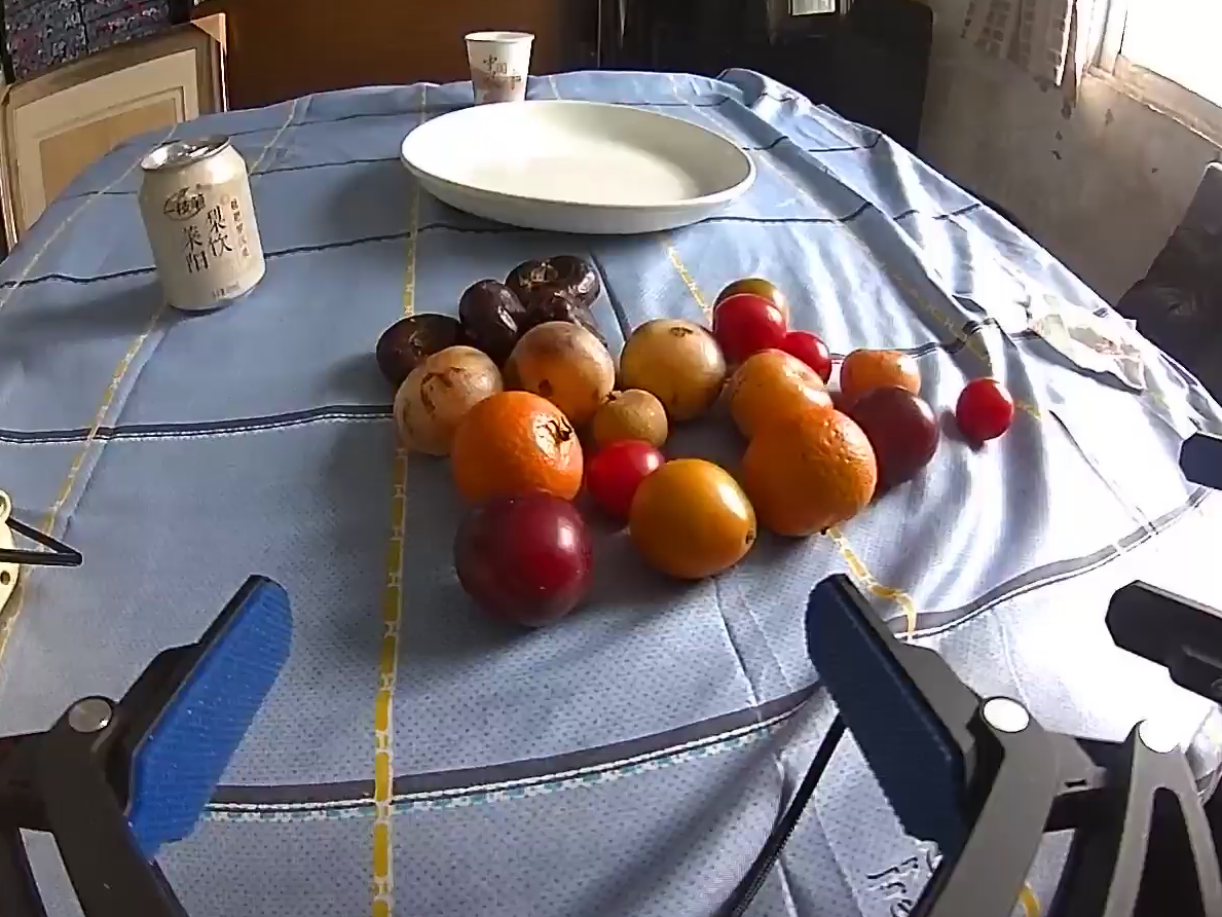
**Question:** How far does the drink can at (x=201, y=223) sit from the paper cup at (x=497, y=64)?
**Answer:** 41.4 centimeters

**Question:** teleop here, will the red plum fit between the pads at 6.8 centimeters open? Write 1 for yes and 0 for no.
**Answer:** 1

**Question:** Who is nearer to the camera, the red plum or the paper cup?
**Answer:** the red plum

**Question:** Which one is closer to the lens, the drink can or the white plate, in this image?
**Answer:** the drink can

